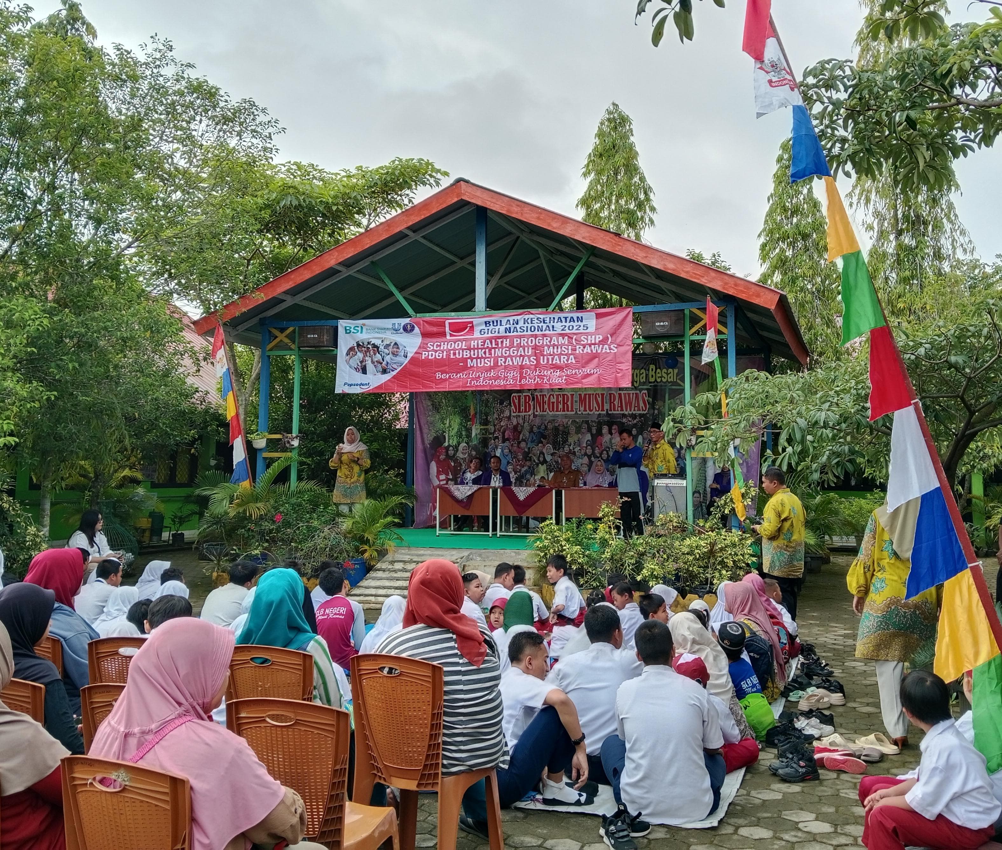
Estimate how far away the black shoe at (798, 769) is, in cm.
465.6
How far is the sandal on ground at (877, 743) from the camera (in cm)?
510.9
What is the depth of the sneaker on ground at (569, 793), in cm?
427.0
